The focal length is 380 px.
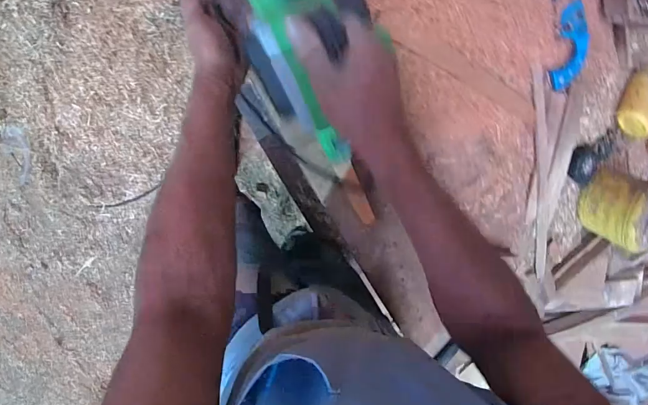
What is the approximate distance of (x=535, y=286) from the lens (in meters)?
0.747

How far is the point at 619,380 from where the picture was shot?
3.836 ft

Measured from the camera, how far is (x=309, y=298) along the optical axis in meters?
0.621

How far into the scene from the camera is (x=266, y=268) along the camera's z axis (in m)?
0.686

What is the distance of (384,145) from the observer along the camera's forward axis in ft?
1.040

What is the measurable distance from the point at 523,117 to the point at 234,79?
0.504m

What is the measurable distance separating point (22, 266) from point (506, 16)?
5.383 feet

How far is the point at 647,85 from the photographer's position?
58.6 centimetres

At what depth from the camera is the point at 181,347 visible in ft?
0.837

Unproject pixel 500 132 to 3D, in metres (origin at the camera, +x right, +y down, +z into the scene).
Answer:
(0.312, -0.118, 0.618)

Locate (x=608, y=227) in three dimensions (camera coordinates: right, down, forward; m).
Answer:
(0.605, 0.078, 0.654)

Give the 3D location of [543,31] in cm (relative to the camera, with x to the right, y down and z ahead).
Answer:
(39.6, -29.8, 55.5)

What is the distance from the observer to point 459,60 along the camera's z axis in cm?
54.4

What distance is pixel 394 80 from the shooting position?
1.010 ft
